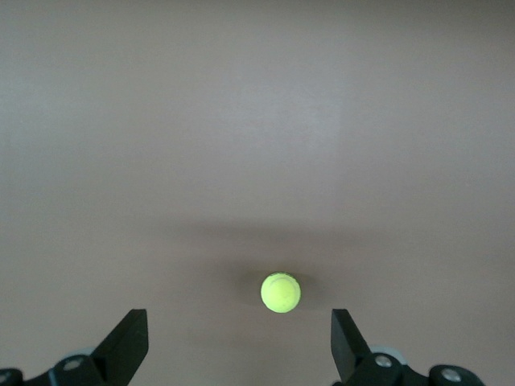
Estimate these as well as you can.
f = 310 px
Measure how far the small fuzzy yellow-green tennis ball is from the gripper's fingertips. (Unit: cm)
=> 35.4 cm.
